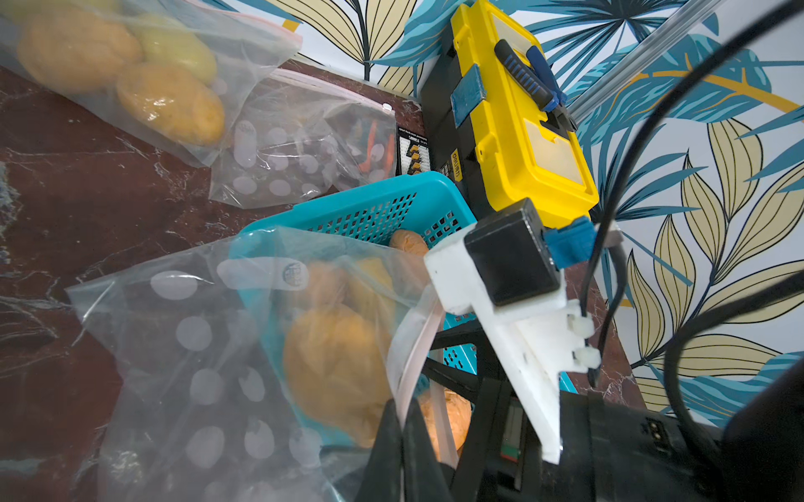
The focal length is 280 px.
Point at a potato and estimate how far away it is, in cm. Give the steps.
Pixel: (166, 98)
Opposite edges: (156, 130), (190, 72)
Apparent size = sqrt((190 - 156)^2 + (130 - 72)^2) = 67 px
Actual size ≈ 6.9 cm
Distance from the camera = focal length * actual size / apparent size = 280 * 6.9 / 67 = 28.8 cm
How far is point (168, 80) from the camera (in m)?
0.280
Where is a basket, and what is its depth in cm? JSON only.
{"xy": [420, 204], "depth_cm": 36.2}
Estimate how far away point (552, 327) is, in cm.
11.6
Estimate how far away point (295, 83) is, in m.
0.418
